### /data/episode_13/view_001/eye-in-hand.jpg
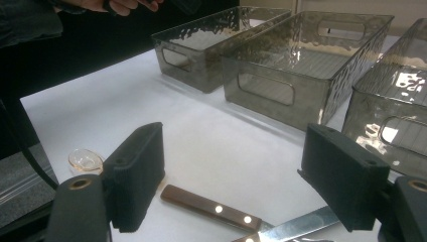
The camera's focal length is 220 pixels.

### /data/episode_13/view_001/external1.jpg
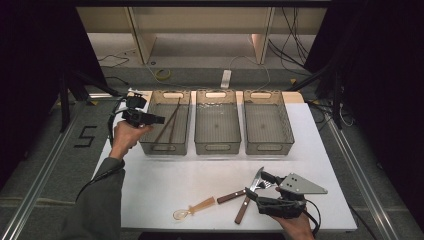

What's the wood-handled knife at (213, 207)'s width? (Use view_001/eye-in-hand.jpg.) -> ~1.4 centimeters
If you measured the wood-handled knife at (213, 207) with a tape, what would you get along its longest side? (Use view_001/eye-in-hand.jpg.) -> ~10.2 centimeters
